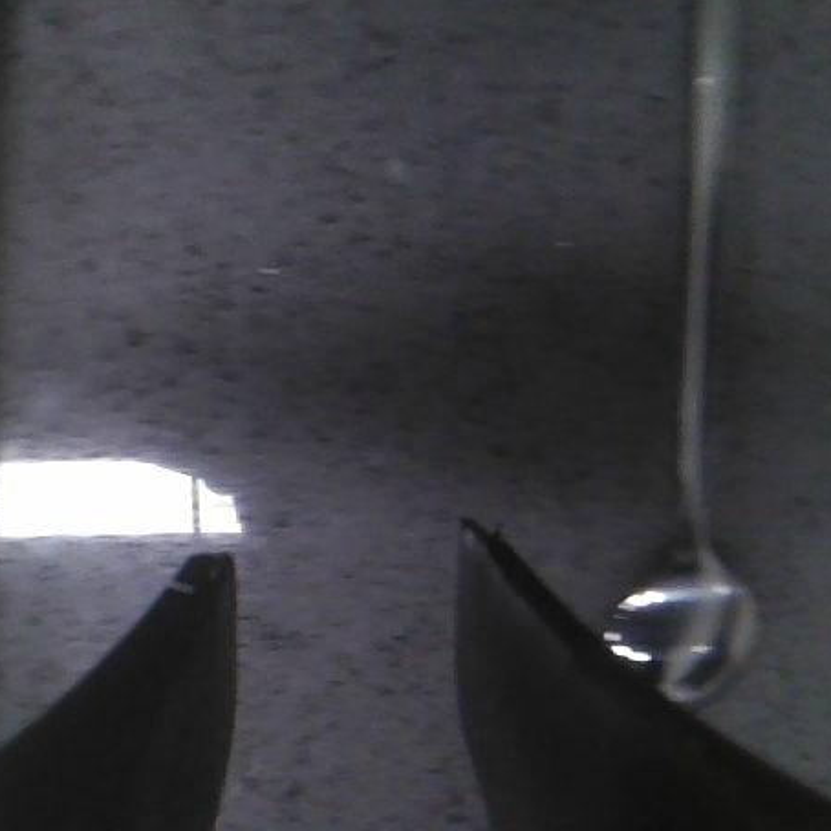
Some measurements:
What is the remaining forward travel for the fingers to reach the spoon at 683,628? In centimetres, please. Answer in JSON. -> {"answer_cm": 9.3}
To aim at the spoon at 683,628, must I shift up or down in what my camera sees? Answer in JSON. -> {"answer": "down"}
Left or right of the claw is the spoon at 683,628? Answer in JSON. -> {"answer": "right"}
